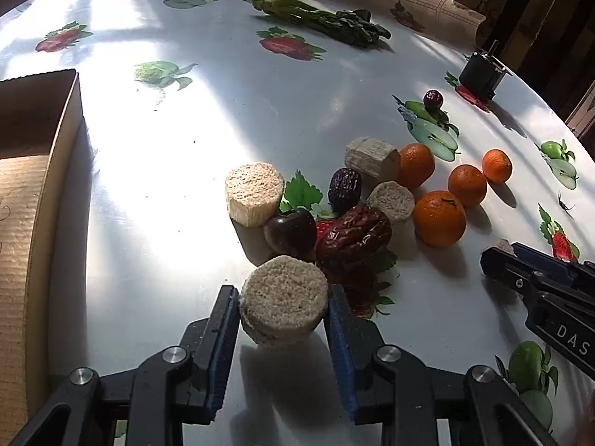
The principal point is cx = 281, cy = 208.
Can you work out the 3D position of the big wrinkled red date relative to the camera? Please use x right, y down, z forward and give the numbers in inches. -> (1.5, 0.4, 5.9)
Measured from the camera, what are the coordinates of the pale round chunk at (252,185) along x right, y down, z forward? Please use inches. -> (-0.6, -0.5, 6.1)
